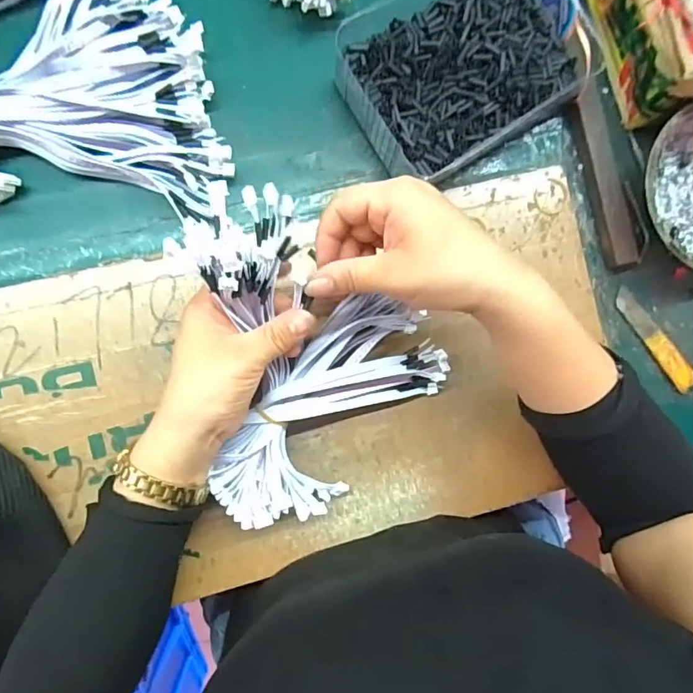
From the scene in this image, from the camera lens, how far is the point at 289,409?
35.1 centimetres

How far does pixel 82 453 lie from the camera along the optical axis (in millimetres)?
353

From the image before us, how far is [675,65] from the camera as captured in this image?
38.7 centimetres

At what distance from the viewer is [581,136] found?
1.415 feet

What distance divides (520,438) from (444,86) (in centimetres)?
28.6

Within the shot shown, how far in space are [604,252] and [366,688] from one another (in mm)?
382

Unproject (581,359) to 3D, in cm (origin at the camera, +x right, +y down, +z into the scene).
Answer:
(13.9, 1.0, 29.8)

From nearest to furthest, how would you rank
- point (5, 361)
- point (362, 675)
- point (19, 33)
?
1. point (362, 675)
2. point (5, 361)
3. point (19, 33)

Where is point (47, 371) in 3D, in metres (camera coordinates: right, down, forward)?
(-0.222, 0.020, 0.357)

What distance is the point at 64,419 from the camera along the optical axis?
35.4 centimetres

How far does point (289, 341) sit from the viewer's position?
31.4 centimetres

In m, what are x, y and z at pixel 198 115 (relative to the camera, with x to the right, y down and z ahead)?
(-0.107, -0.162, 0.368)

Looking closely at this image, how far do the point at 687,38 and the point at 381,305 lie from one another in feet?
0.96

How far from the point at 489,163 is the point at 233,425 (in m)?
0.30

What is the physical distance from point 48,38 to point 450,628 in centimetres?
46.6

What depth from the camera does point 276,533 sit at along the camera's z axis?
0.37 m

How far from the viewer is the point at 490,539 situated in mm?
251

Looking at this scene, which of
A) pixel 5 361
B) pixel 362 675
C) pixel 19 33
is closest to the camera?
pixel 362 675

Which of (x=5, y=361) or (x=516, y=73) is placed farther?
(x=516, y=73)

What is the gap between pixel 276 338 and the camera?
310mm

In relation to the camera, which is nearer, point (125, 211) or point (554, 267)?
point (125, 211)

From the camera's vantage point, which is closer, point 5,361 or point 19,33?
point 5,361

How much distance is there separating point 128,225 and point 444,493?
322mm
